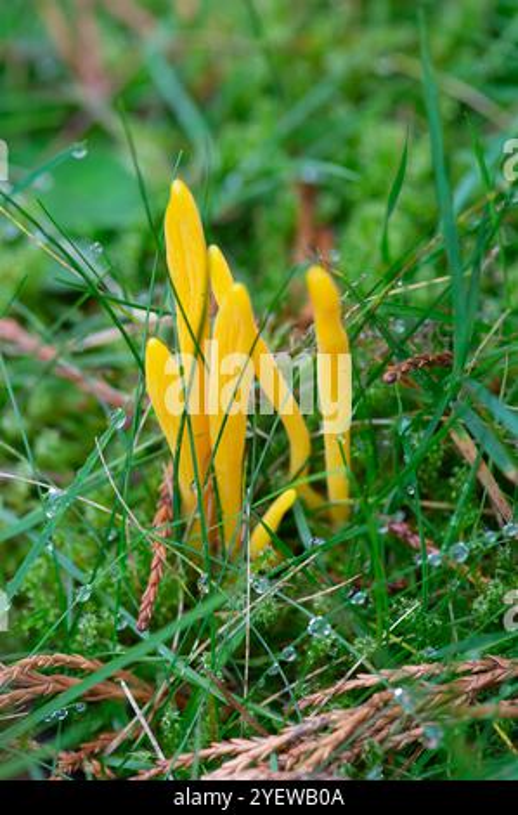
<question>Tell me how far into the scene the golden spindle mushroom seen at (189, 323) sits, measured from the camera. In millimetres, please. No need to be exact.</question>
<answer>260</answer>
